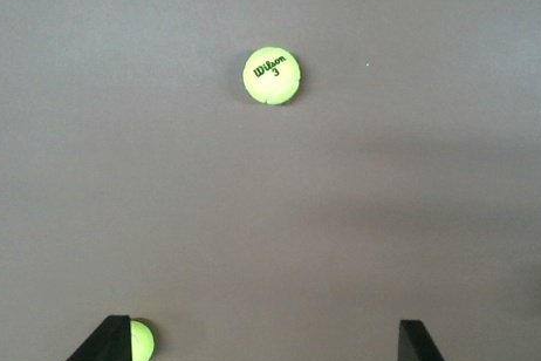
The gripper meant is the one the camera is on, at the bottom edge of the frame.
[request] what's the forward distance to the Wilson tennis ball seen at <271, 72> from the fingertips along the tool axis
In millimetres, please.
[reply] 377
